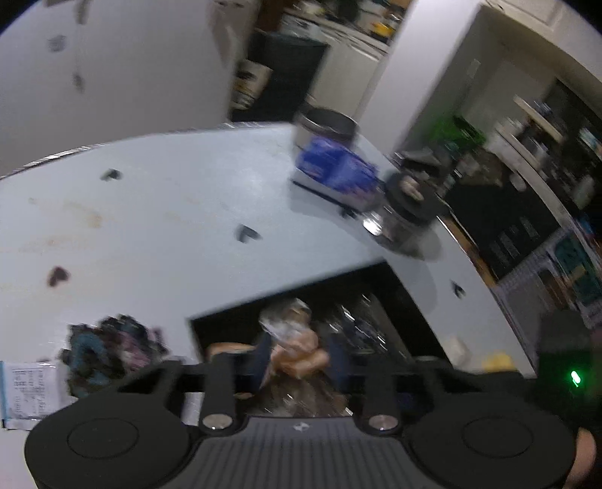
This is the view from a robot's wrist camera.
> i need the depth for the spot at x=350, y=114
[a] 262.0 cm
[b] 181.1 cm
[b]
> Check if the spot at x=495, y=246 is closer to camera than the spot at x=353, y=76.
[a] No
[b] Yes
[b]
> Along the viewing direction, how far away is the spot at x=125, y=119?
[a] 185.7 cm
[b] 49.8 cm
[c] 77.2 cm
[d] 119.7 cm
[c]
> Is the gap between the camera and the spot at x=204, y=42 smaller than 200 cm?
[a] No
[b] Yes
[b]
